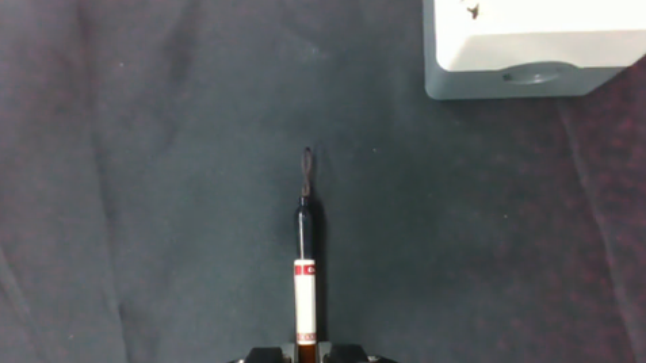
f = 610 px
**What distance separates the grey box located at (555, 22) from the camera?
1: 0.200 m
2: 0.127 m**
1

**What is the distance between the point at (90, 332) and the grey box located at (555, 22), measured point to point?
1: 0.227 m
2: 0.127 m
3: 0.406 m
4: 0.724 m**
1

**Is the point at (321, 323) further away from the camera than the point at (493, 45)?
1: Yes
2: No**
1

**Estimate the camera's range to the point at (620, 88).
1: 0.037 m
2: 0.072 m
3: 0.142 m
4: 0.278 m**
4

